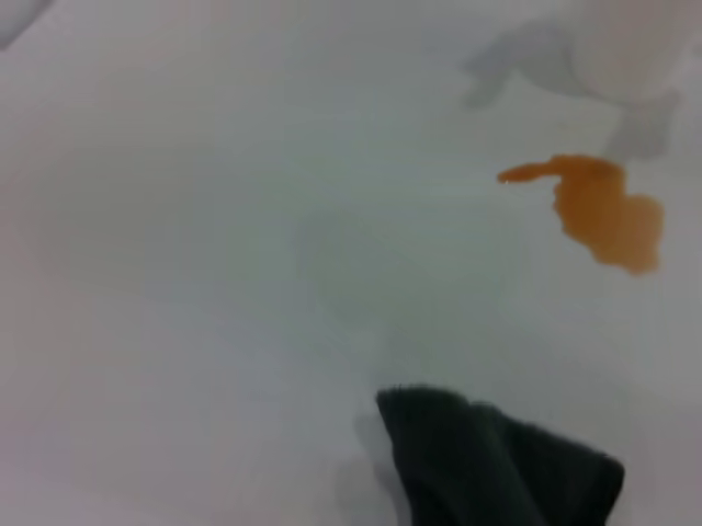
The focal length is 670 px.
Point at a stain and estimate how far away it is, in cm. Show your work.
Pixel: (618, 225)
Edge pixels: (545, 162), (658, 253)
Size in the image = √((658 − 545)² + (253 − 162)²) = 145 px
True size ≈ 6.6 cm
Distance = focal length × true size ÷ size in the image = 670 × 6.6 ÷ 145 = 30.5 cm
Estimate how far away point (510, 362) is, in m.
0.256
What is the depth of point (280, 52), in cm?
37.5
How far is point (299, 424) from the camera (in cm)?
24.3
